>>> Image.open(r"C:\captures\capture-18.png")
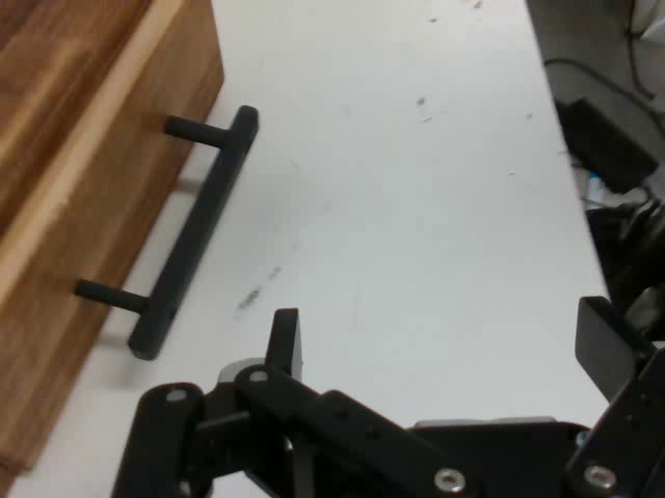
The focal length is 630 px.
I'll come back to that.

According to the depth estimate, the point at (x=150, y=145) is 393 mm from the camera.
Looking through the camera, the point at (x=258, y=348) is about 400 mm away.
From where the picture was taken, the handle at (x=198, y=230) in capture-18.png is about 368 mm away.
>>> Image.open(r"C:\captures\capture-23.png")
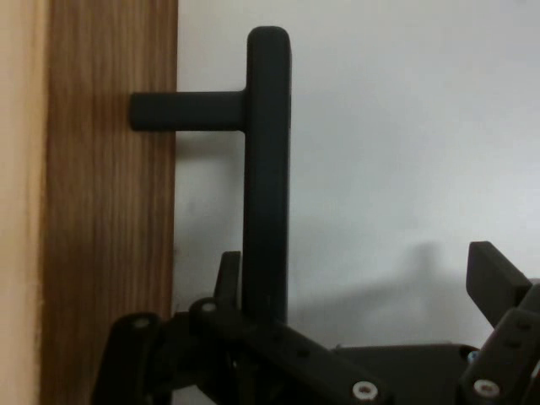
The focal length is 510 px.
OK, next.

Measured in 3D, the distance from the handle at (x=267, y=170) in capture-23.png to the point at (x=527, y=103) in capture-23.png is 131 mm.
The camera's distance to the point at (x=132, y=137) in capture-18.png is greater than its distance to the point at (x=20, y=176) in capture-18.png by 61 mm.
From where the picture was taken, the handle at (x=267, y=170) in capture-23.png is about 164 mm away.
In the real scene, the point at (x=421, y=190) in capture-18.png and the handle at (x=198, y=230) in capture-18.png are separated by 177 mm, point to point.
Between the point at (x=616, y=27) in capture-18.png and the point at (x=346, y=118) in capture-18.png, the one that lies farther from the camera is the point at (x=616, y=27) in capture-18.png.
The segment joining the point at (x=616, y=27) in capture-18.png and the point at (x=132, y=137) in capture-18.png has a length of 1803 mm.
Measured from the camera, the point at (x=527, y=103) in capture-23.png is 223 mm away.
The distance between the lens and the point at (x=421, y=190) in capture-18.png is 466 mm.
